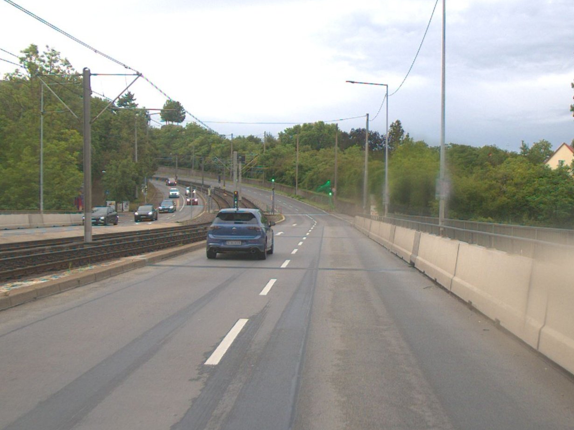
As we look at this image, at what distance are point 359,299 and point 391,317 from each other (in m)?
2.13

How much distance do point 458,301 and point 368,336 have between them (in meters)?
4.10

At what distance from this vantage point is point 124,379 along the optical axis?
6.81 m

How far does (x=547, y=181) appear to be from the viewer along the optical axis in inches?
2597

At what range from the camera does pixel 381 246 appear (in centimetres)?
3115

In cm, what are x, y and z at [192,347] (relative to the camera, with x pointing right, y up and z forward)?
(-103, -139, 841)

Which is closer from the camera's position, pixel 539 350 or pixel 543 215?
pixel 539 350

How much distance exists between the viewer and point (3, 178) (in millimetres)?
66065

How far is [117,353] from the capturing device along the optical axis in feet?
27.0

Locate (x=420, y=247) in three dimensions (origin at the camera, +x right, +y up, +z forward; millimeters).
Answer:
(3617, -834, 20192)

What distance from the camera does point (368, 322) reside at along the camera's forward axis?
1034 centimetres

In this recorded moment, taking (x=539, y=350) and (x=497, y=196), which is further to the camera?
(x=497, y=196)

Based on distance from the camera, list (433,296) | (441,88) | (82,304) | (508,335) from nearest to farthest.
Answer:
1. (508,335)
2. (82,304)
3. (433,296)
4. (441,88)

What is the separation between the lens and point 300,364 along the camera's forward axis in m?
7.41

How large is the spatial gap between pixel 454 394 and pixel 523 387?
2.59 ft

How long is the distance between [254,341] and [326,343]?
841 mm

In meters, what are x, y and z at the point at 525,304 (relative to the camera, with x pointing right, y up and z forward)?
(2.97, -1.07, 9.24)

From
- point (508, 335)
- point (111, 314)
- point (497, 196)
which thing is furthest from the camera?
point (497, 196)

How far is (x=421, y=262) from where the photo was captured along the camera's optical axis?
19.1 meters

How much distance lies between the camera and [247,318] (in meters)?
10.7

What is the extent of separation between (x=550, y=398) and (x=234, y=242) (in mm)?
15409

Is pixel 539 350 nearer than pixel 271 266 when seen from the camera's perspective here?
Yes

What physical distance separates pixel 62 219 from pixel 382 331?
175 ft
